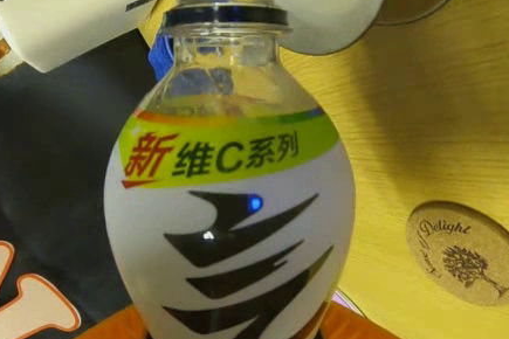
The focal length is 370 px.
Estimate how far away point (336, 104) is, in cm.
27.4
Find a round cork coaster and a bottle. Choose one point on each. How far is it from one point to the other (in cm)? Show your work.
Round cork coaster: at (468, 253), depth ≈ 22.7 cm
Bottle: at (229, 194), depth ≈ 6.4 cm
Gap across the image ≈ 18.8 cm
Depth gap = 22.7 − 6.4 = 16.3 cm
Distance = √(gap across the image² + depth gap²) = √(18.8² + 16.3²) = 24.9 cm
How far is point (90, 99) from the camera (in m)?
0.58
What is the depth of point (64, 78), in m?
0.56
